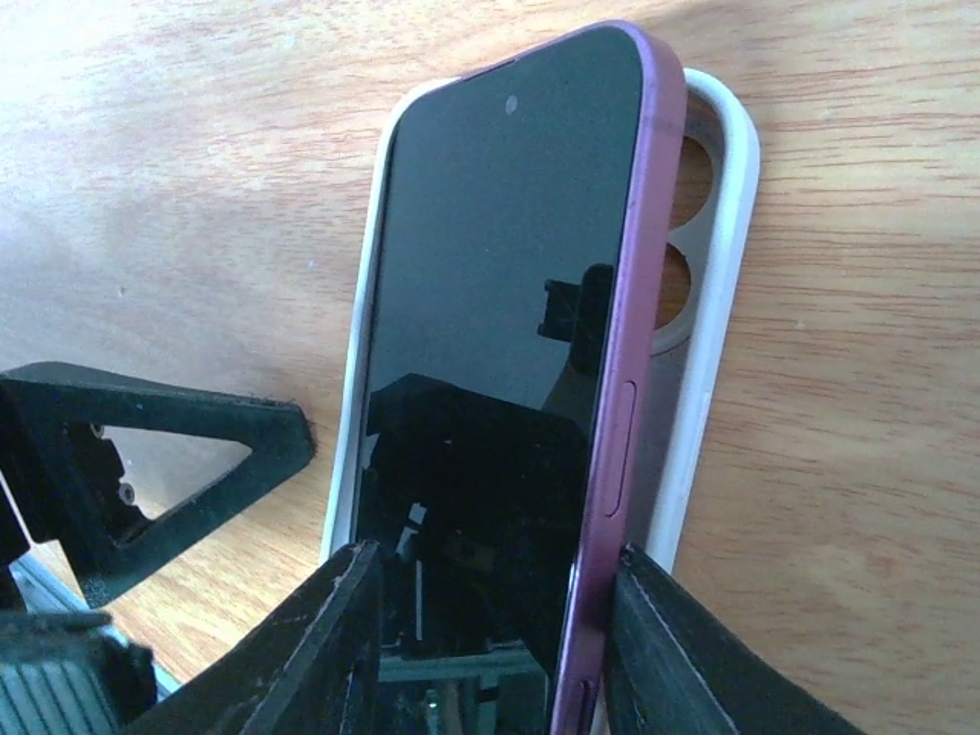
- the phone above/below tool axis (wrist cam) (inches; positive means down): -1.9
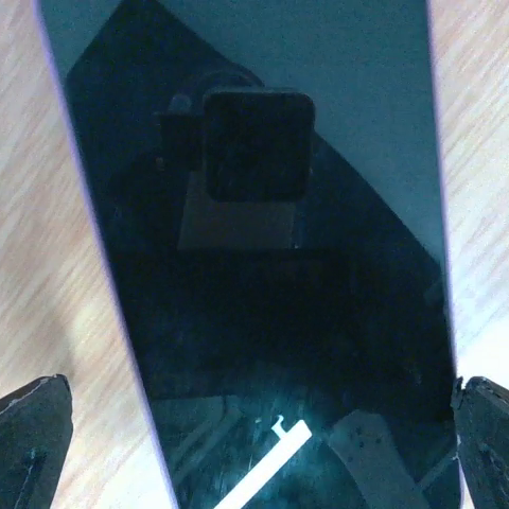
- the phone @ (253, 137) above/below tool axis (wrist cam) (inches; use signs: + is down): -2.2
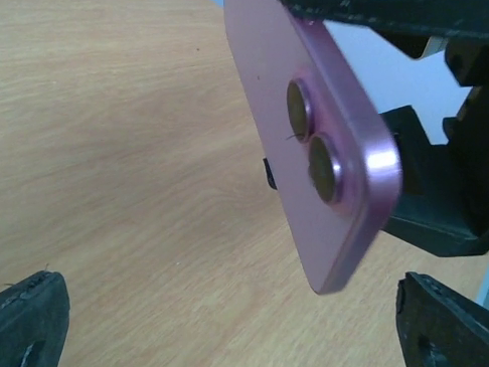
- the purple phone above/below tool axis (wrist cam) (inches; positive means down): -1.5
